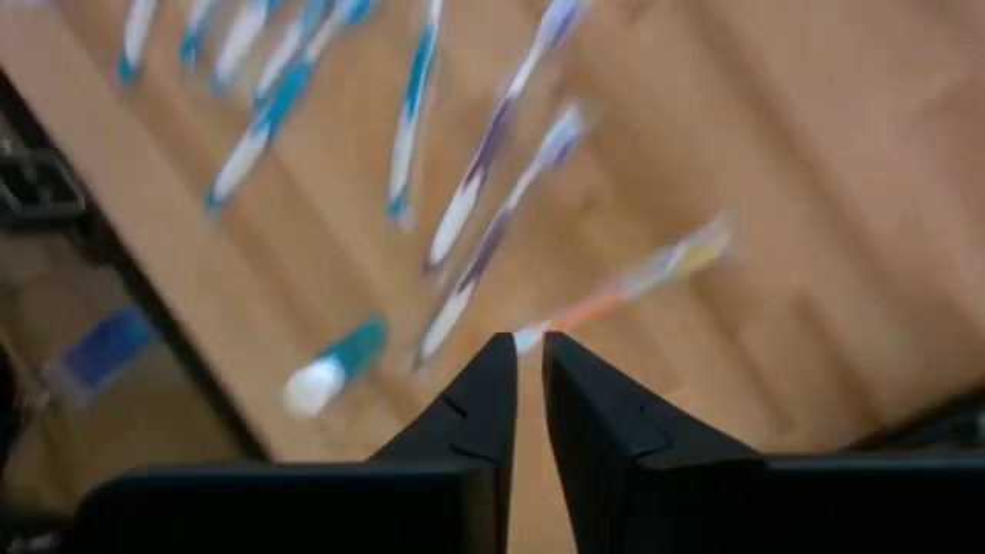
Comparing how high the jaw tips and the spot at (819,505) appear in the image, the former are higher.
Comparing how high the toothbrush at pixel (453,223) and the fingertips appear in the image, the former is higher.
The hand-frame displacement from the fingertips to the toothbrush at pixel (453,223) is 3 centimeters left, 3 centimeters down and 22 centimeters forward.
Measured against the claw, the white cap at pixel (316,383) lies left.
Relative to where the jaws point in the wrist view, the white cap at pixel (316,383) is 10 centimeters down.
